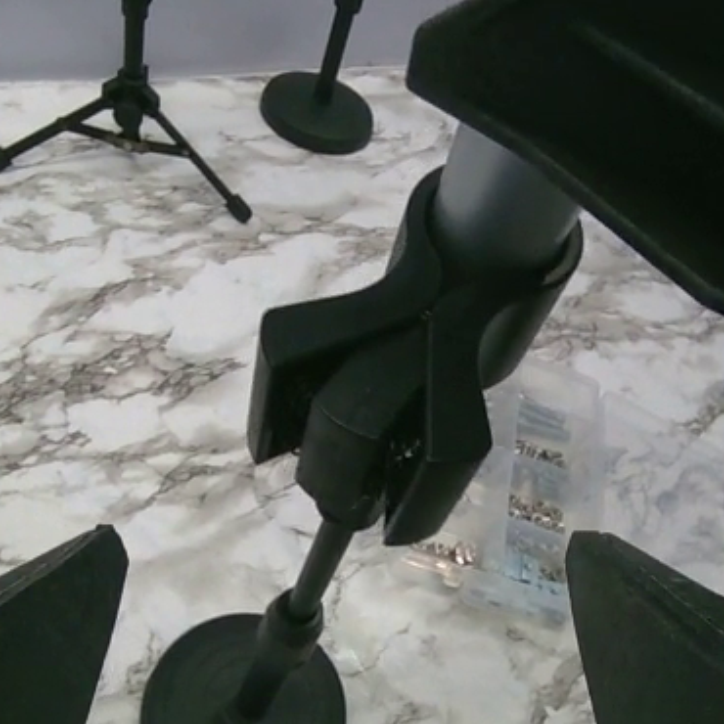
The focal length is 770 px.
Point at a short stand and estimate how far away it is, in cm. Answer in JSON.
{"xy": [245, 709], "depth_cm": 39.3}
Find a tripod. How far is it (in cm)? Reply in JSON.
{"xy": [128, 94], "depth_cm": 57.0}
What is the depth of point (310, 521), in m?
0.495
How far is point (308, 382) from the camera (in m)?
0.161
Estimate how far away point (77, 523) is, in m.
0.448
